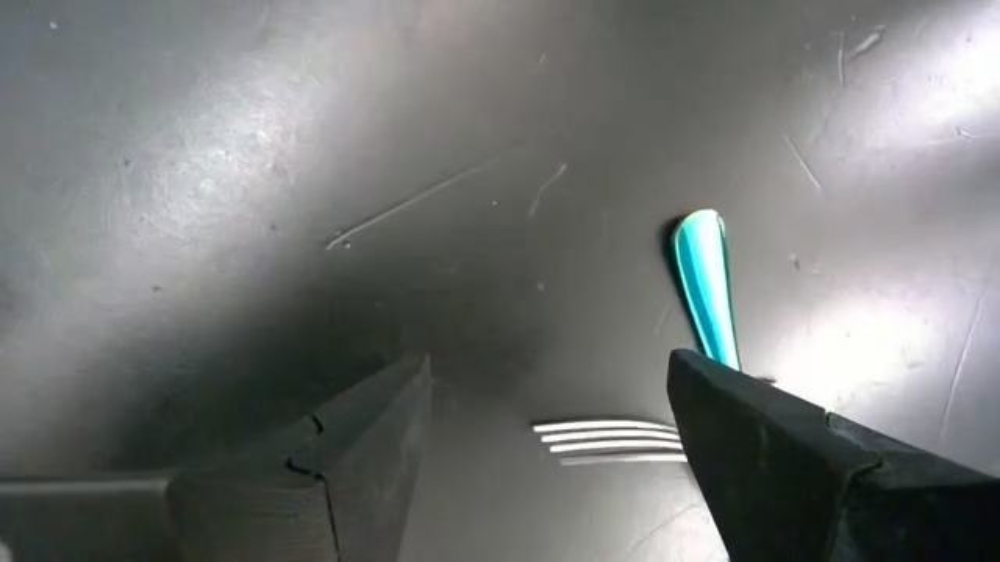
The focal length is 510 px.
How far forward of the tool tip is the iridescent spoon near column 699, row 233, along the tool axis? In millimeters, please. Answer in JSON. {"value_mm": 46}
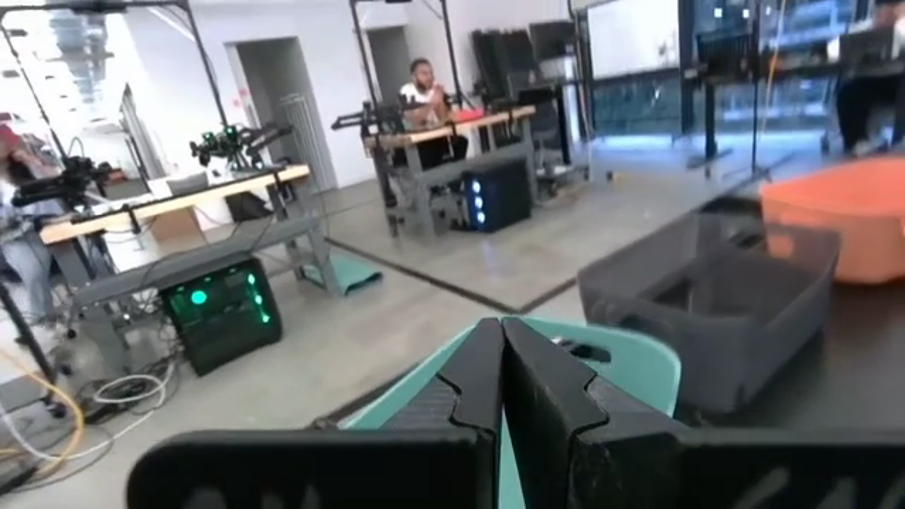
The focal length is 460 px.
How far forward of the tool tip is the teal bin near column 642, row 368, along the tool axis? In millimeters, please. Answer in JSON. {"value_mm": 148}
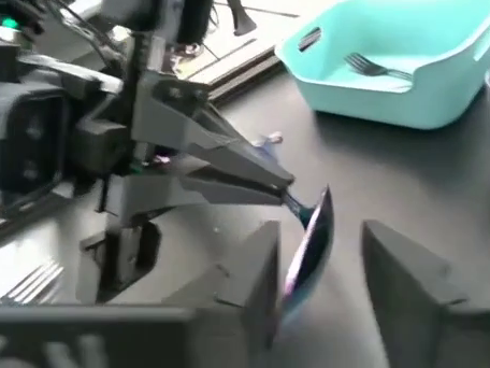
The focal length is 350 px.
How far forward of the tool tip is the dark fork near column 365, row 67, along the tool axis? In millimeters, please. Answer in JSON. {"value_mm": 362}
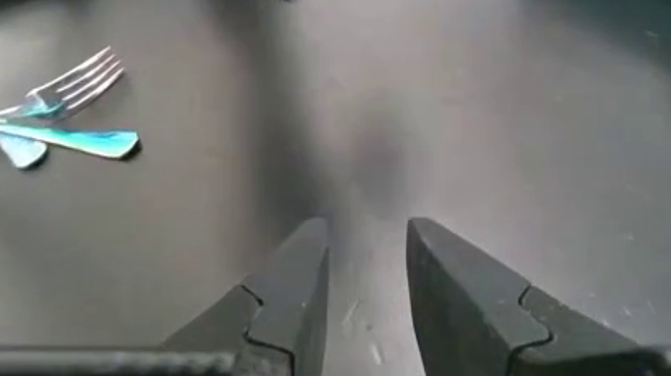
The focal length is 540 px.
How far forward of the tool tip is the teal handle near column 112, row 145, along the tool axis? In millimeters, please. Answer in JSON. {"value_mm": 205}
